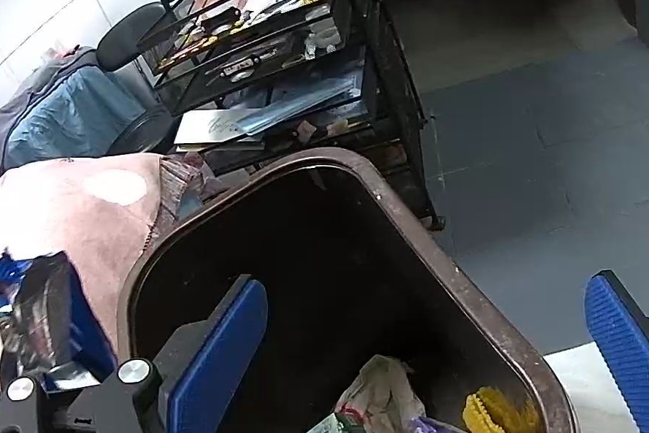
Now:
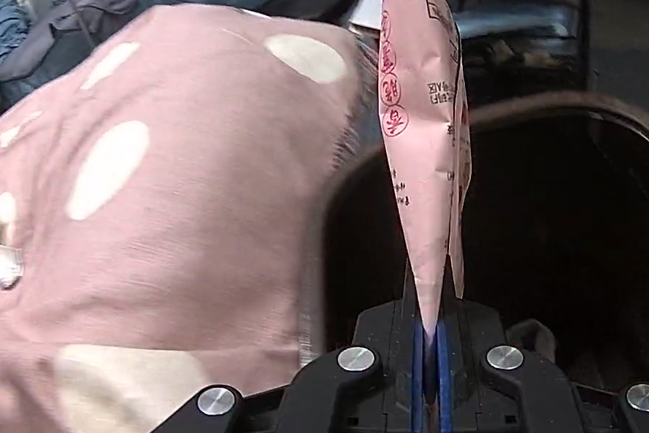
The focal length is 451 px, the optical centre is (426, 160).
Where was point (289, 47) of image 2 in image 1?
[100, 182]
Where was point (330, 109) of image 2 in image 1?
[134, 224]
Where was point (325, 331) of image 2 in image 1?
hidden
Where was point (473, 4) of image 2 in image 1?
[278, 95]
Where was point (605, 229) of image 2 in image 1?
[375, 257]
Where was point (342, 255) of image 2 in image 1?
[151, 330]
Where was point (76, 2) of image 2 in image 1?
out of view
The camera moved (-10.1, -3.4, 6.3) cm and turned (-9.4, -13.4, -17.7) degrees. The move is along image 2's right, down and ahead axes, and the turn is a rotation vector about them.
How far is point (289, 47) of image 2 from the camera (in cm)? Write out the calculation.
Match in image 1: (100, 182)
Lens distortion: too large to triangulate
Estimated depth ≈ 34.8 cm
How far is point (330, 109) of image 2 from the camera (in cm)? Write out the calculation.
Match in image 1: (134, 224)
Lens distortion: too large to triangulate
Estimated depth ≈ 32.1 cm
